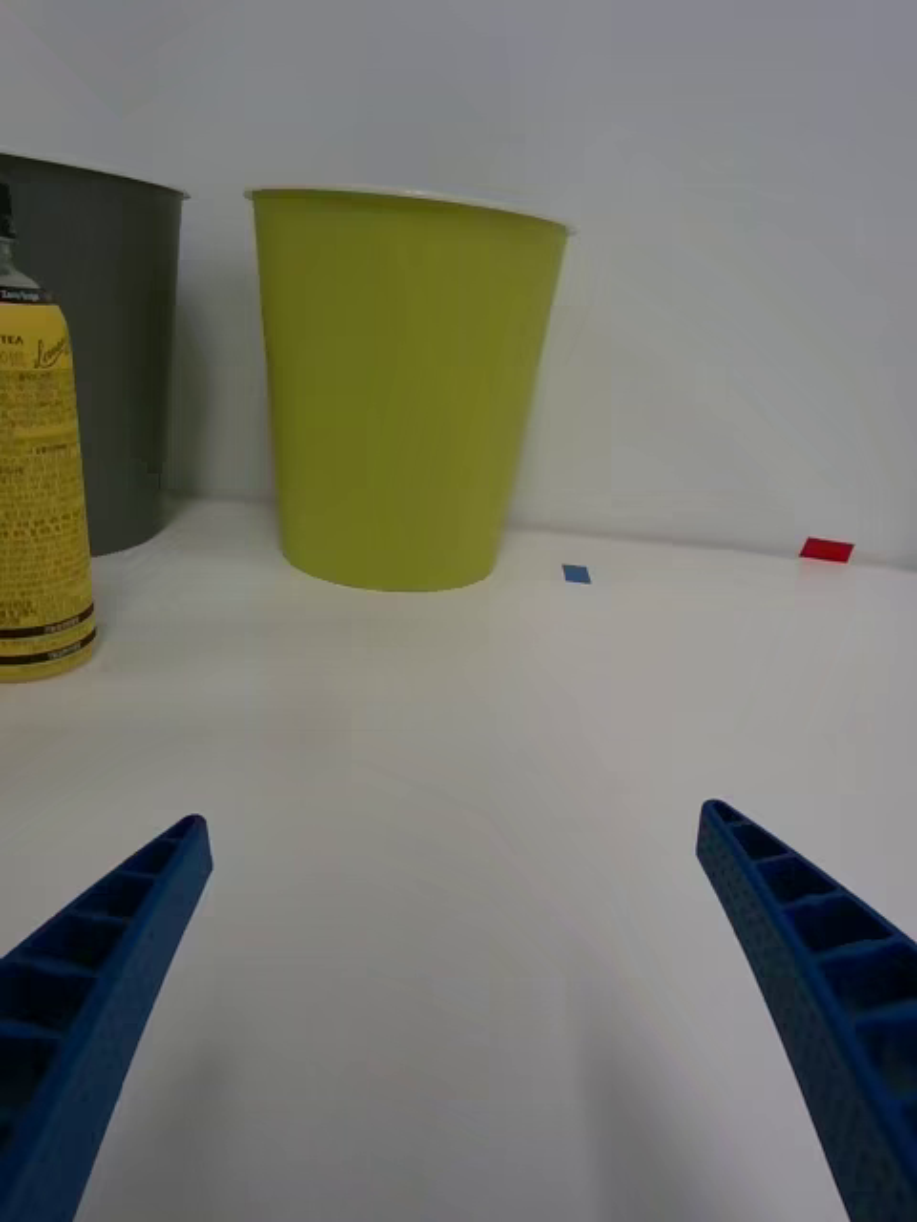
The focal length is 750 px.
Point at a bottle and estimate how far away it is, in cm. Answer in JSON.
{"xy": [46, 579], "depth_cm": 33.2}
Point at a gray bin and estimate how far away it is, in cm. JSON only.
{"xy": [113, 260], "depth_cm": 43.4}
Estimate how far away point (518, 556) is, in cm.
59.0
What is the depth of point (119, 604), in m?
0.433
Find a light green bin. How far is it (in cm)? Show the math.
Position in the image: (402, 371)
Opposite edges: (378, 589), (410, 195)
Apparent size = √((410 − 378)² + (589 − 195)²) = 395 px
Physical size ≈ 22.9 cm
Depth = focal length × physical size / apparent size = 750 × 22.9 / 395 = 43.5 cm
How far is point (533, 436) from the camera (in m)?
0.635
